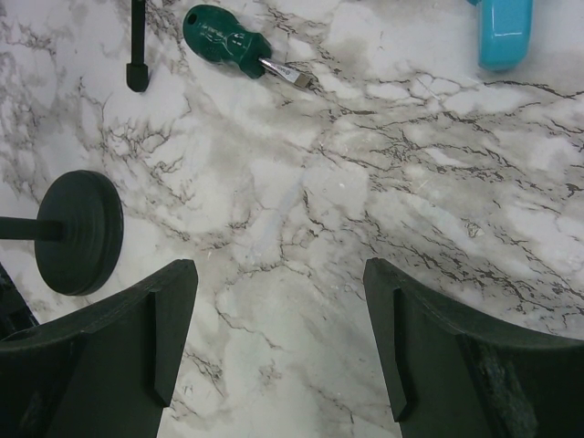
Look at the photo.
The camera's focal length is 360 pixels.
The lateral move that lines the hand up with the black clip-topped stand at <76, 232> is 17 cm to the left.
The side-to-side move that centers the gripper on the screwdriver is 4 cm to the left.
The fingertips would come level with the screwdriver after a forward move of 15 cm.
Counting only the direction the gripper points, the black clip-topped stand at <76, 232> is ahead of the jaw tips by 10 cm.
